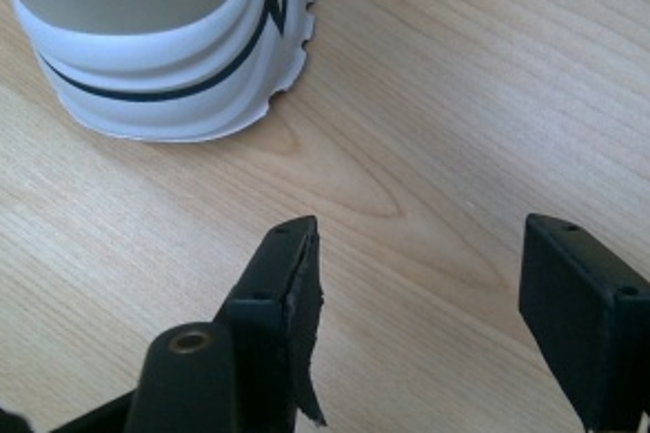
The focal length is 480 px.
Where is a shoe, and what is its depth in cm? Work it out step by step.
Position in the image: (167, 69)
Edges: (34, 46), (302, 46)
Size in the image = 302 - 34 = 268 px
Physical size ≈ 7.1 cm
Depth = focal length * physical size / size in the image = 480 * 7.1 / 268 = 12.7 cm
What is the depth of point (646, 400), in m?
0.073
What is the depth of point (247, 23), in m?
0.126
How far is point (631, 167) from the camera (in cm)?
15.5
